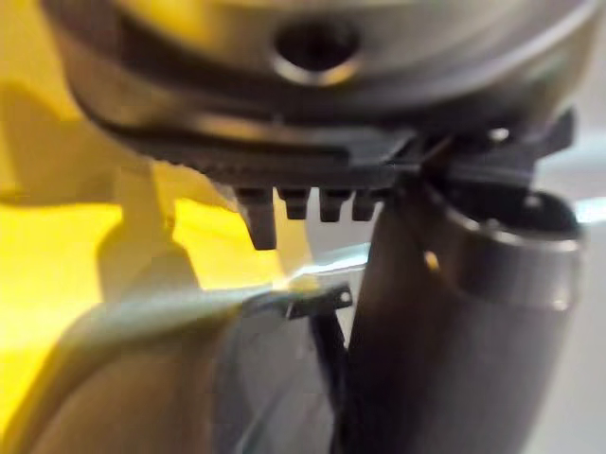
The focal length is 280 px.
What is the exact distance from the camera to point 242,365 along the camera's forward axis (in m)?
0.102

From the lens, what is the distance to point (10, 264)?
63 millimetres

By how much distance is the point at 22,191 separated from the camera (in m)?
0.081

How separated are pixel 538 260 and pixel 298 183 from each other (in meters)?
0.043

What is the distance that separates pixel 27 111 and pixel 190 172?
67mm

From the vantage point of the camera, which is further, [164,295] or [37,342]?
[164,295]

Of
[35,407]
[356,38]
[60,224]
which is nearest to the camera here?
[356,38]

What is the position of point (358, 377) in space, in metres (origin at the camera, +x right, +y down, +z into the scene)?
(0.011, 0.036, 0.074)

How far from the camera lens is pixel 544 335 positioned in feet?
0.153

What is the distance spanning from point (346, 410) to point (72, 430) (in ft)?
0.217

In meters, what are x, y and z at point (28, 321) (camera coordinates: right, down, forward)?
(-0.066, 0.018, 0.064)

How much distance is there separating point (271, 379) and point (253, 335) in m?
0.019

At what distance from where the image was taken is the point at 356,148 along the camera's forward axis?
4.5cm

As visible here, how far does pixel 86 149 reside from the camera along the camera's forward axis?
4.31 inches

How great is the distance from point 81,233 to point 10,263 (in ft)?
0.081

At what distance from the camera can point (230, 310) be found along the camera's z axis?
11.8cm

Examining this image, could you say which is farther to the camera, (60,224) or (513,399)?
(60,224)

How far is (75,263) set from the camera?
7.4 centimetres

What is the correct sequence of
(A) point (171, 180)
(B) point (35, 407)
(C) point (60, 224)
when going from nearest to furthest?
(B) point (35, 407) < (C) point (60, 224) < (A) point (171, 180)

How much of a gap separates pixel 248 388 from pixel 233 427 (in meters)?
0.019

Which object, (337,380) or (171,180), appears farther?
(171,180)

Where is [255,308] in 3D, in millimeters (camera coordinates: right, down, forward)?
(-27, 30, 124)

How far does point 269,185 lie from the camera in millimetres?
65
